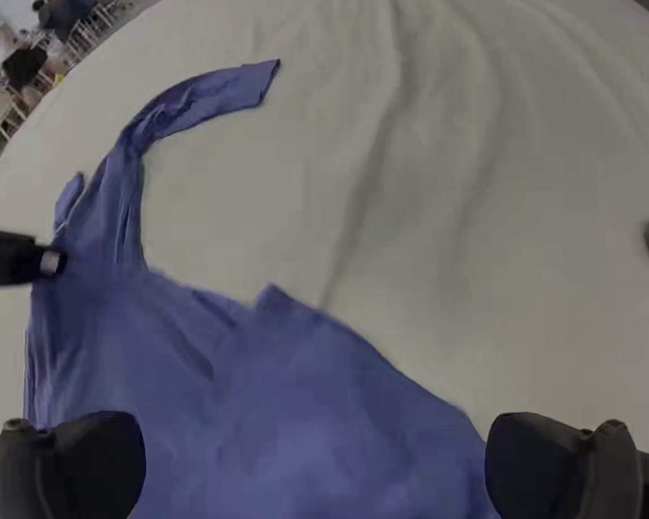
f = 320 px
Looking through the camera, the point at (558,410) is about 149mm away.
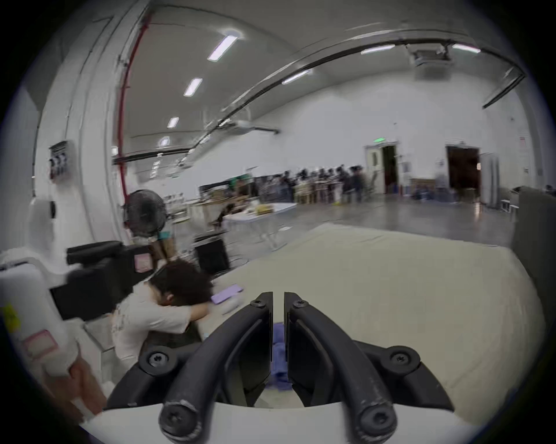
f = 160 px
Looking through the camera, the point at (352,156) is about 6335mm away.
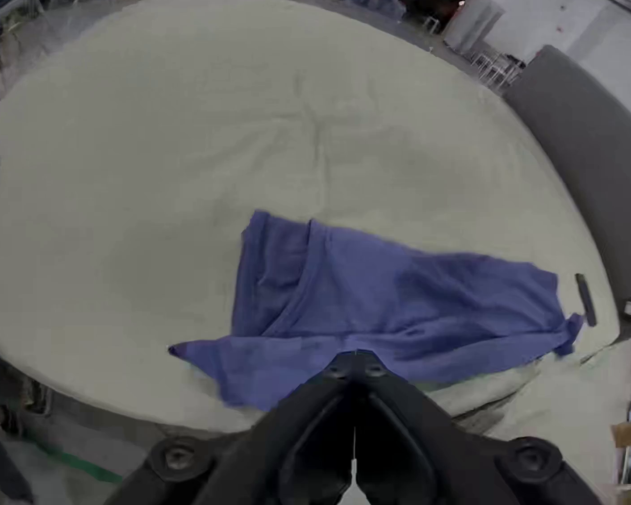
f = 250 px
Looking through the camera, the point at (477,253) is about 327mm away.
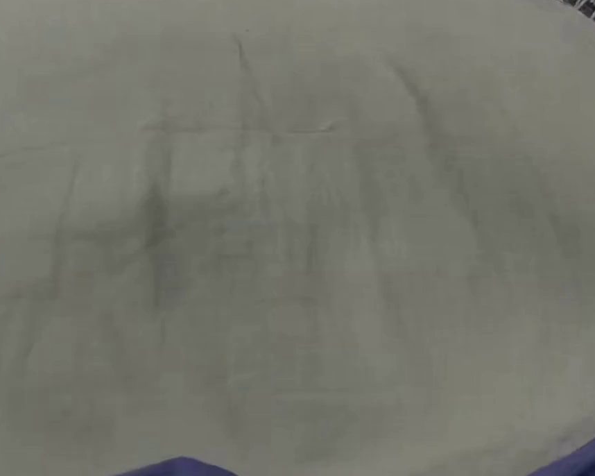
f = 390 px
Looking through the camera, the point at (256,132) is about 235mm away.
